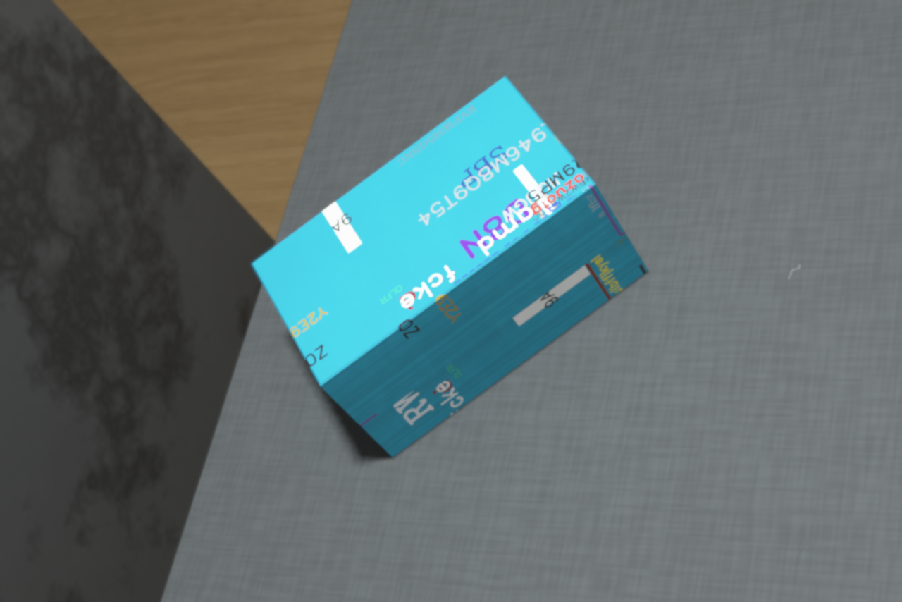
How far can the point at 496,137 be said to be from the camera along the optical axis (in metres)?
0.659

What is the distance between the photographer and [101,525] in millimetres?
1083

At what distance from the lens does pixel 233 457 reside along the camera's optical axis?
71.9 cm

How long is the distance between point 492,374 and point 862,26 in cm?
22.1

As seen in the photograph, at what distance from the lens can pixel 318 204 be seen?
2.556 ft

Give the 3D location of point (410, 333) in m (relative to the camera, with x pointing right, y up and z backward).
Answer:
(-0.016, -0.013, -0.634)

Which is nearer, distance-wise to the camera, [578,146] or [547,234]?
[547,234]

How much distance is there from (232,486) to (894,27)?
1.150 ft

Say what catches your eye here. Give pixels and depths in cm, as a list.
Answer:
- box (448, 268): 63.4 cm

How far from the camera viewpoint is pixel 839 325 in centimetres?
62.5

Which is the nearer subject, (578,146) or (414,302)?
(414,302)

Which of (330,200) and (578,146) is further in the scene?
(330,200)

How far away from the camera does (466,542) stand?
645mm

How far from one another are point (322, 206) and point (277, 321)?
0.211 ft

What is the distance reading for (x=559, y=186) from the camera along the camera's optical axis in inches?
24.87

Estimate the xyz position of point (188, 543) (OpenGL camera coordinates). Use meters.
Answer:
(-0.115, -0.106, -0.705)

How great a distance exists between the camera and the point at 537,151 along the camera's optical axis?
64.6cm

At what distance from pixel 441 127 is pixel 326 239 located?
6.7cm
